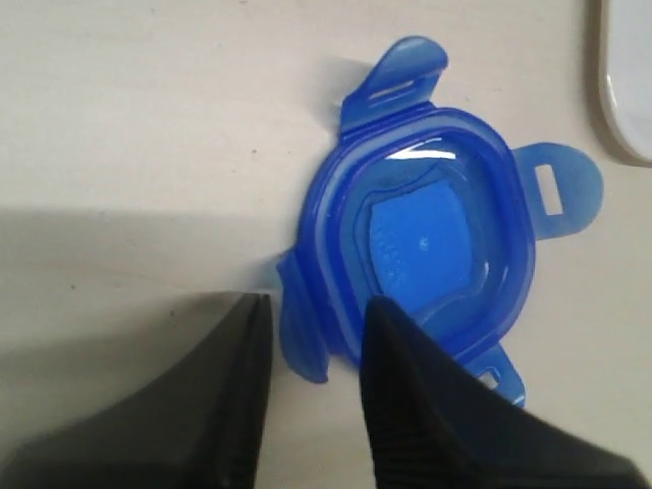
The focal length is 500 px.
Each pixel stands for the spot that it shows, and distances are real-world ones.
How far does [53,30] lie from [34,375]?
0.072 m

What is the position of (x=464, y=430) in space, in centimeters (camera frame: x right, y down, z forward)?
(1.8, 2.7, 6.5)

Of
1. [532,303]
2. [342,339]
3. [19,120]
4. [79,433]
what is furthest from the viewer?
[532,303]

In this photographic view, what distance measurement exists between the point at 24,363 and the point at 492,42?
15.3 cm

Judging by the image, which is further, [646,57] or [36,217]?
[646,57]

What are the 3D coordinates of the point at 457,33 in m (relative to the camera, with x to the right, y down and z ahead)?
(0.040, -0.057, 0.152)

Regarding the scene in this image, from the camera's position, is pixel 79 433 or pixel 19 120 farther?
pixel 19 120

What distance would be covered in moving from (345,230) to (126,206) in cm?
5.6

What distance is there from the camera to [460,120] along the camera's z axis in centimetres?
15.1

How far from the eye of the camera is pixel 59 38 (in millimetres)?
106

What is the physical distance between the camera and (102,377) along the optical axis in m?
0.112

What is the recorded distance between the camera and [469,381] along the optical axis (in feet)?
0.265

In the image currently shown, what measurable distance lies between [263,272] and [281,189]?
2.2 centimetres

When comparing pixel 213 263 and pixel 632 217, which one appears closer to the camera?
pixel 213 263

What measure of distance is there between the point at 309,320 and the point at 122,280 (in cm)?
4.7

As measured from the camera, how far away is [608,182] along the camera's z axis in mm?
185

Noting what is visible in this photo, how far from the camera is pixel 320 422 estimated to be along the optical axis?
137 mm

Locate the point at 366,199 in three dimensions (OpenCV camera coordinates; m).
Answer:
(0.012, -0.006, 0.140)

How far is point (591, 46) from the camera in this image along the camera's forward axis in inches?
7.05

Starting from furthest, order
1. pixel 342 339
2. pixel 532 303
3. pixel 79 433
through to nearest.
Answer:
1. pixel 532 303
2. pixel 342 339
3. pixel 79 433

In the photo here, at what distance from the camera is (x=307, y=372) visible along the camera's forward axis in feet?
0.438

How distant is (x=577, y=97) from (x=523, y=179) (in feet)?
0.128

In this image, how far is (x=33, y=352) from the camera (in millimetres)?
106
